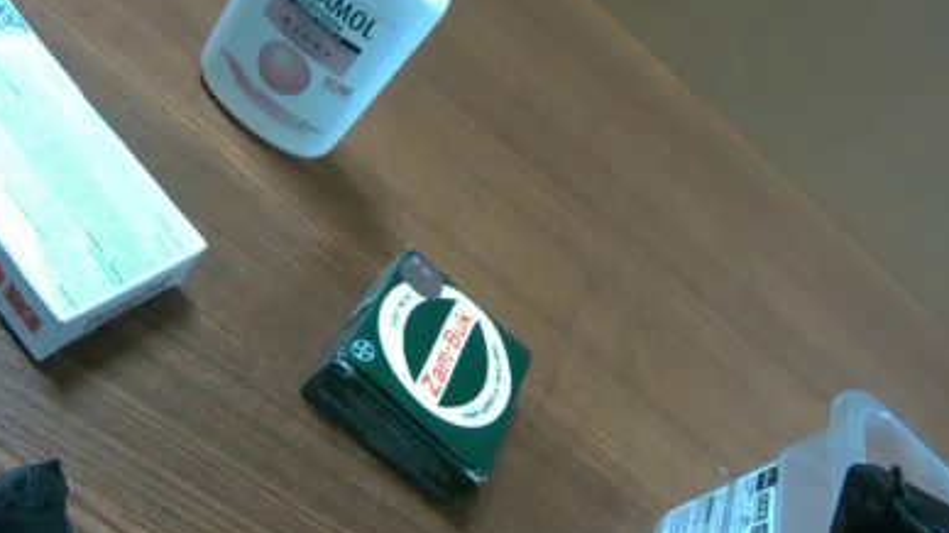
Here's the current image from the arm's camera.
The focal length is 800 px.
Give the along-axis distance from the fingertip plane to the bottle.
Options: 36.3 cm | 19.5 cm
19.5 cm
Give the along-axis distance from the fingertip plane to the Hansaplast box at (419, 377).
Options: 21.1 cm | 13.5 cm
13.5 cm
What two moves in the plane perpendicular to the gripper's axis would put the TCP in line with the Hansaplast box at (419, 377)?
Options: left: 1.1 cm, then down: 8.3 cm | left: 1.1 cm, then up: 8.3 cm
left: 1.1 cm, then down: 8.3 cm
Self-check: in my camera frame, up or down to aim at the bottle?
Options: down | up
up
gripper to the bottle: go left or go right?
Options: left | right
left
